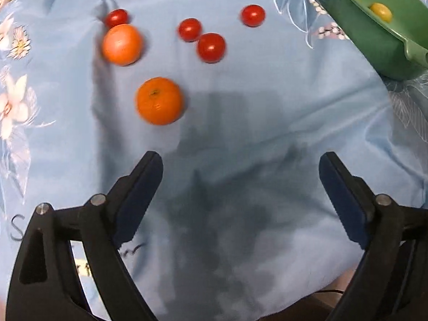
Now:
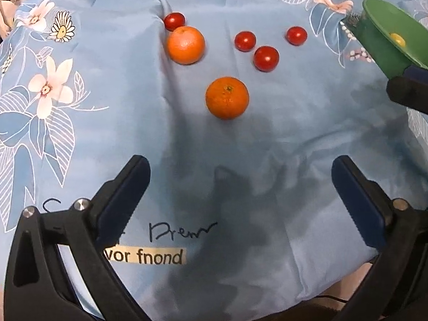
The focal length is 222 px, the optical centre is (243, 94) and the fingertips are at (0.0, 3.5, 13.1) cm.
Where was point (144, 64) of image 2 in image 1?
[81, 72]
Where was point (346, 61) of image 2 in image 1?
[315, 40]
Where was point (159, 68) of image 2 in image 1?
[91, 76]
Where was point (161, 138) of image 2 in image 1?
[90, 152]
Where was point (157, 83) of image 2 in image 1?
[88, 92]
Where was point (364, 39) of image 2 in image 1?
[336, 12]
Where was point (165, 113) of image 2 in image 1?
[93, 125]
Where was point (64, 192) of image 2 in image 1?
[25, 208]
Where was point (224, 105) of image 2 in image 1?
[150, 113]
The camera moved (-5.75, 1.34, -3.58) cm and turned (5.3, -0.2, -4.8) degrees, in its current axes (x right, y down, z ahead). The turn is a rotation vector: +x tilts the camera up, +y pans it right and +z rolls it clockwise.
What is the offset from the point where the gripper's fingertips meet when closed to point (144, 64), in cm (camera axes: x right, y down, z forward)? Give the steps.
Same point in image 1: (81, 72)
Lens distortion: too large to triangulate
Depth by eye ≈ 22.3 cm
Right of the camera ≈ -10.8 cm
Down from the camera ≈ -3.3 cm
Offset = (right, down, depth) - fingertips = (-10.8, -3.3, 22.3) - (0.0, 3.5, 13.1) = (-10.8, -6.8, 9.2) cm
Between the fingers? no
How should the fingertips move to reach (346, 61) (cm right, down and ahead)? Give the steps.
Same point in image 1: (315, 40)
Lens distortion: too large to triangulate
Depth by eye ≈ 29.5 cm
Right of the camera ≈ 15.0 cm
Down from the camera ≈ -4.8 cm
Offset = (right, down, depth) - fingertips = (15.0, -4.8, 29.5) - (0.0, 3.5, 13.1) = (15.0, -8.3, 16.4) cm
Between the fingers? no
